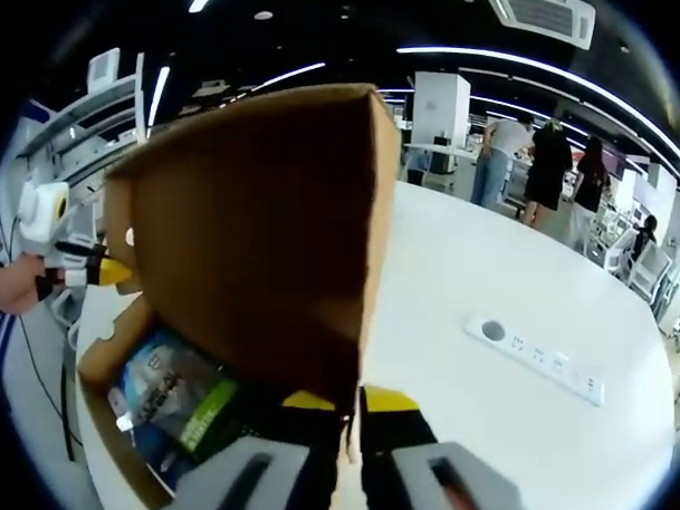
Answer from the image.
> Looking at this photo, what's the depth of the surface at (481, 278)? Answer in centimetres. Roughly is fine. Don't use digits.
thirty-nine centimetres
> How far back from the lens is the surface at (413, 188)? Answer in centimetres. Roughly is fine. Don't use digits.
eighty-eight centimetres
> How far off is the surface at (176, 378) from the surface at (458, 276)? Answer in centimetres. Roughly is fine. Don't use digits.
forty-five centimetres
> Depth of the surface at (458, 276) from the viewer? Answer in centimetres. Roughly is fine. Don't use digits.
forty centimetres
